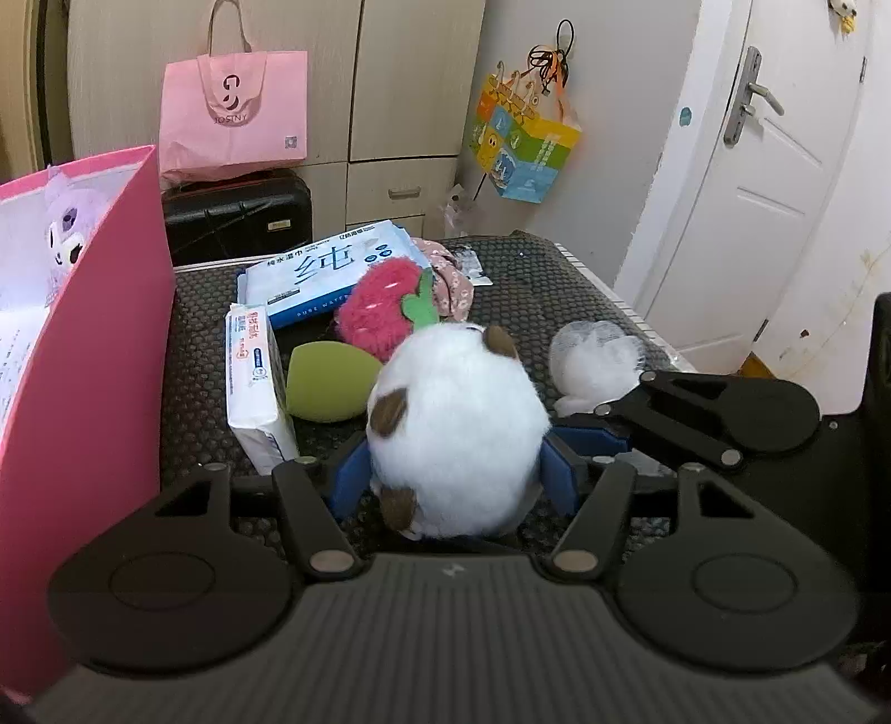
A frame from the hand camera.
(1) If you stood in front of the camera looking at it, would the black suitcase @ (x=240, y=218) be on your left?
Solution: no
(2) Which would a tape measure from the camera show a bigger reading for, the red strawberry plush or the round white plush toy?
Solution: the red strawberry plush
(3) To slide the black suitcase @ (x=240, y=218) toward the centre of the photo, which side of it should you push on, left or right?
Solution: left
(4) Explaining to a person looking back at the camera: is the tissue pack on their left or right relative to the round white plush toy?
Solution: right
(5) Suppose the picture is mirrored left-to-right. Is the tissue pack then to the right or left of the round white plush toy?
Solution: right
